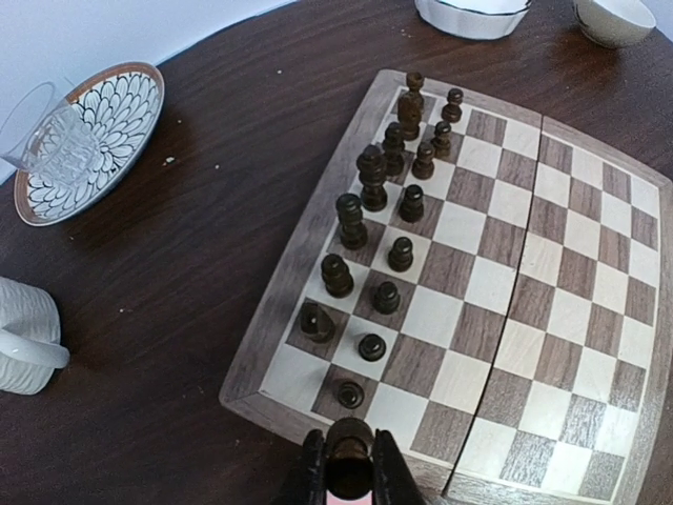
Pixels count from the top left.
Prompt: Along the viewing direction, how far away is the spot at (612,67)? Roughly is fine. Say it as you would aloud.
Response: Thirty centimetres.

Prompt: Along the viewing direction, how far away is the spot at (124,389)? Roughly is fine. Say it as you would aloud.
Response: Twenty-two centimetres.

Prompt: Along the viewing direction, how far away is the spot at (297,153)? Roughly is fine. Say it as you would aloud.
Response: Twenty-eight centimetres.

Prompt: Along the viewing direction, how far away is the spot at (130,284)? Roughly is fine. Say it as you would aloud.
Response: Twenty-five centimetres.

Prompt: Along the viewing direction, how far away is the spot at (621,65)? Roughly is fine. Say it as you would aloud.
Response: Thirty centimetres.

